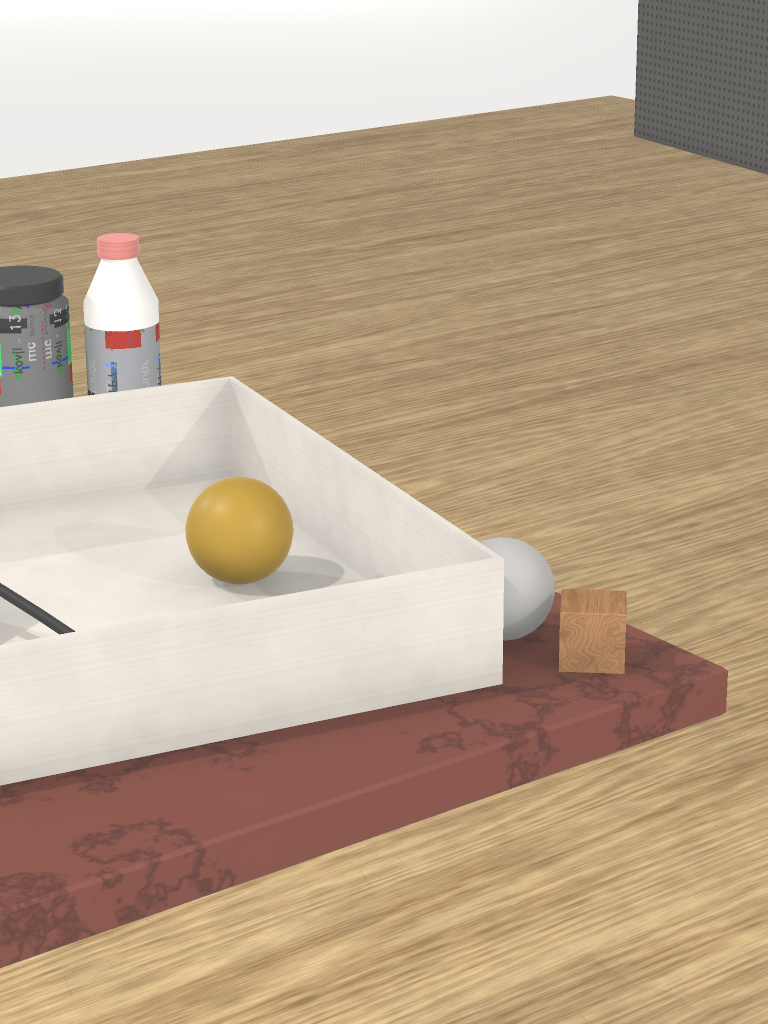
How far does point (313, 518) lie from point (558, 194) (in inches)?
185.44

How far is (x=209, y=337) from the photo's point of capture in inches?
187.45

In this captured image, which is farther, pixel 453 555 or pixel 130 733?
pixel 453 555

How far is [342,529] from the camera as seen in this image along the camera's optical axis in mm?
1454

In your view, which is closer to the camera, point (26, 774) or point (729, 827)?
point (26, 774)

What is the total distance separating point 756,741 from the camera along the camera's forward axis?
291.8 cm

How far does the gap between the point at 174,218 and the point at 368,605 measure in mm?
4706

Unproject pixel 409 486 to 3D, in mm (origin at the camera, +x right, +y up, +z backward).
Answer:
(43, 43, -3862)

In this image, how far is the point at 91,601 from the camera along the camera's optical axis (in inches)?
55.12

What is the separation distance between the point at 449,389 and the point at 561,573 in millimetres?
988

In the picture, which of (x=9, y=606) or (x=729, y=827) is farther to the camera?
(x=729, y=827)

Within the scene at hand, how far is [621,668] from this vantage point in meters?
1.298

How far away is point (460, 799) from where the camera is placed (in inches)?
47.55

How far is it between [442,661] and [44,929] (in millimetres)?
297

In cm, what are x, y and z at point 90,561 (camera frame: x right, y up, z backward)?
(-18.7, -3.2, -146.5)

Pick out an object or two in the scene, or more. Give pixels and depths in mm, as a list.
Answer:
- bottle (121, 320): 1650 mm

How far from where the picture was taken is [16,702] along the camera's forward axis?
3.808 ft

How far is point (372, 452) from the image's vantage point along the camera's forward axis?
4.036m
